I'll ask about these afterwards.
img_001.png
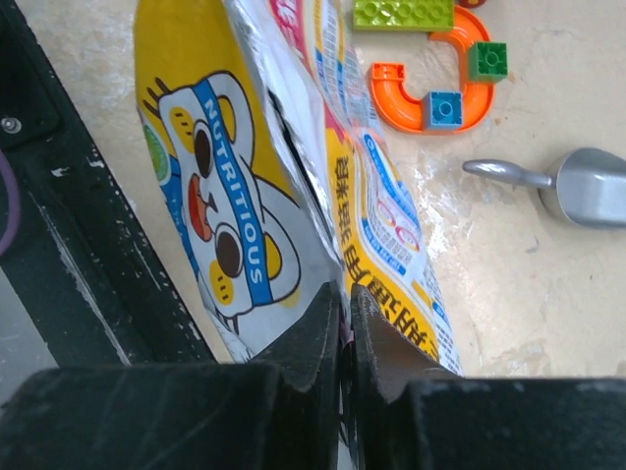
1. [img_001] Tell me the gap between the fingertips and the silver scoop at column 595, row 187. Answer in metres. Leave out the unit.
0.401
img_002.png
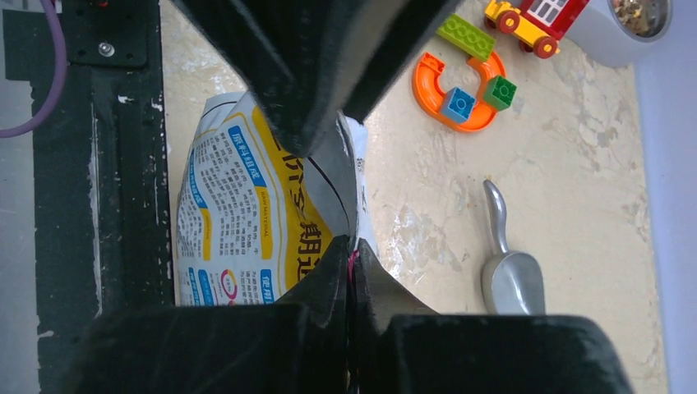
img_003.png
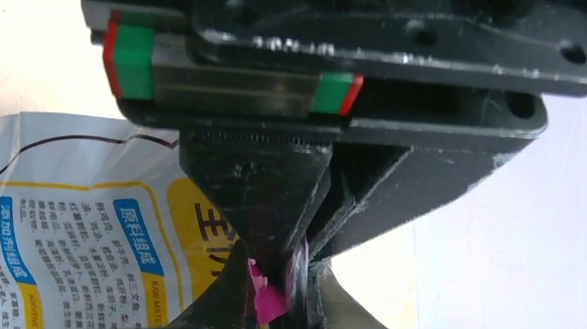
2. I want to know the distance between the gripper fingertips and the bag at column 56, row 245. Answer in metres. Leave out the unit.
0.091
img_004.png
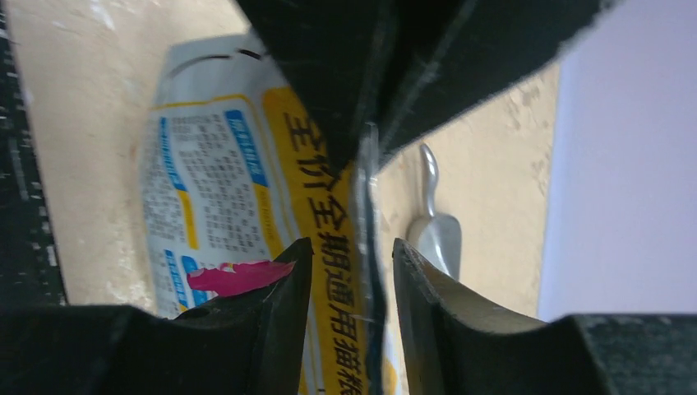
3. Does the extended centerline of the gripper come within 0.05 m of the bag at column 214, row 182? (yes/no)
no
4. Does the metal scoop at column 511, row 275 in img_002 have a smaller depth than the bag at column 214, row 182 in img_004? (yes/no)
no
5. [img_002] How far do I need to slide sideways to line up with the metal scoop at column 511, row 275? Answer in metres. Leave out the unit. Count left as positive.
-0.202
